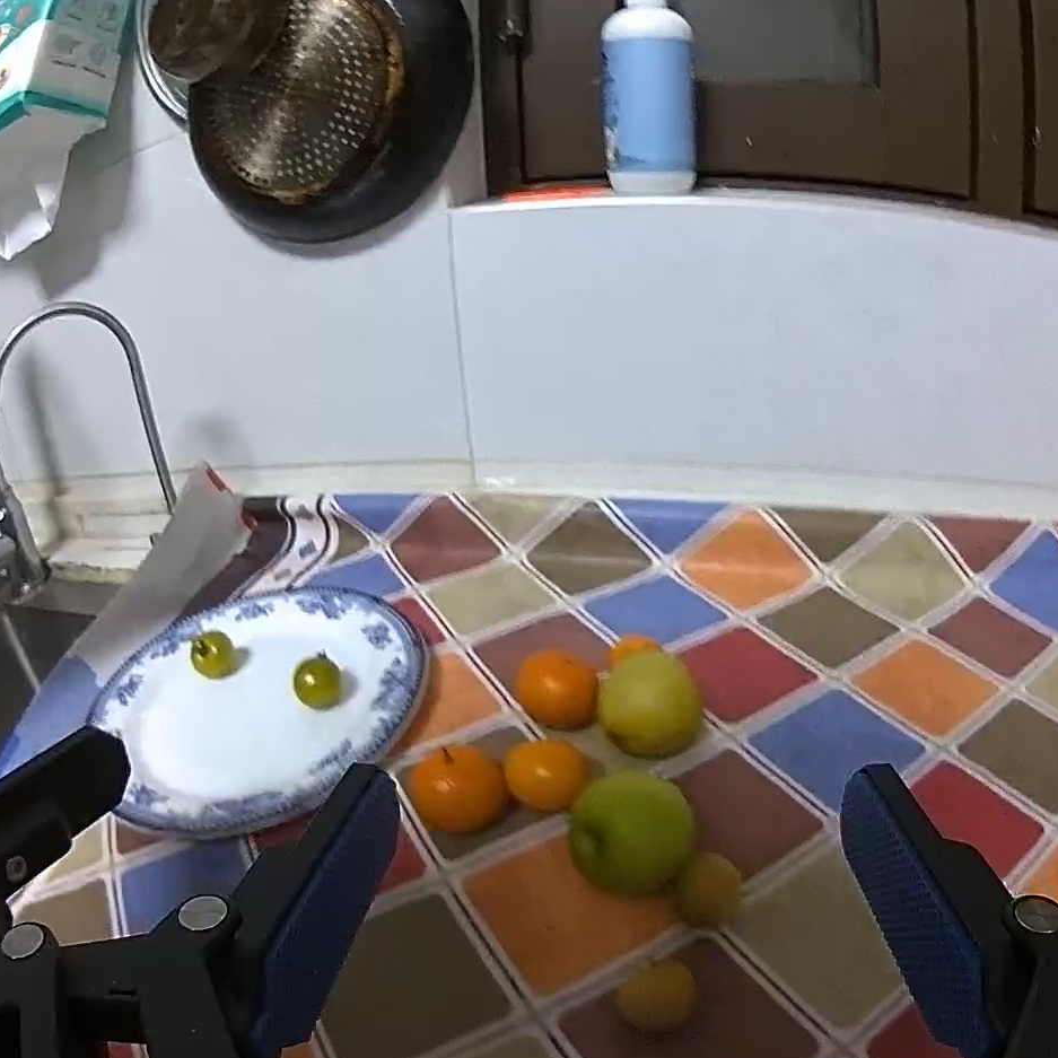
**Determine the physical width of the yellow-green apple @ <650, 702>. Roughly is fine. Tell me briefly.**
47 mm wide.

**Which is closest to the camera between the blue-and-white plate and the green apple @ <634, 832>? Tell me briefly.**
Should be the green apple.

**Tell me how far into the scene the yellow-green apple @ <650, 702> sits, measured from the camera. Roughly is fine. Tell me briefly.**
About 309 mm.

